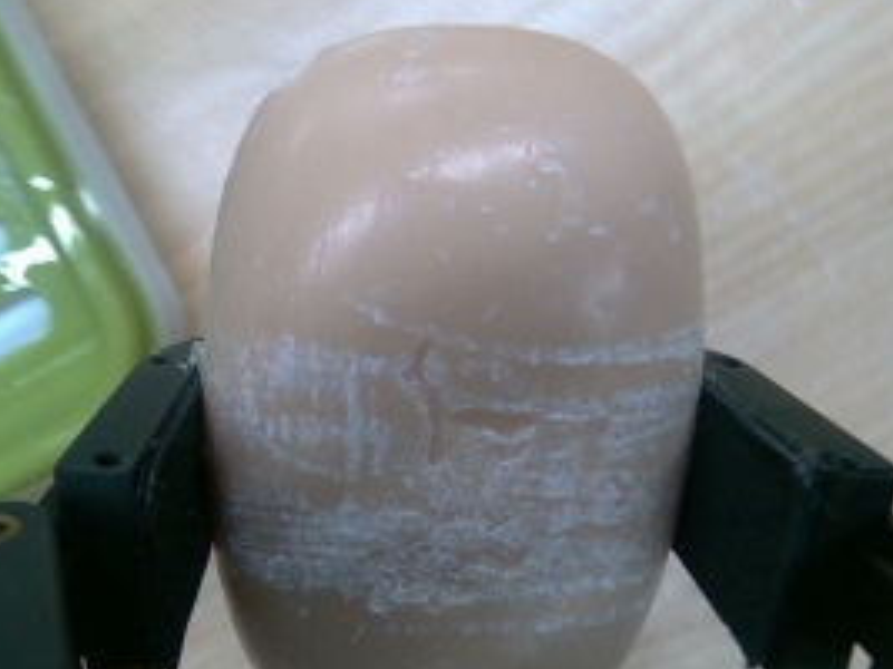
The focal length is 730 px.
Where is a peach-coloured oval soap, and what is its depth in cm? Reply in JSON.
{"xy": [453, 329], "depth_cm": 6.9}
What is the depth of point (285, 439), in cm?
7.5
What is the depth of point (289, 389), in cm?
7.3
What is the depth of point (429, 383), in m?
0.071
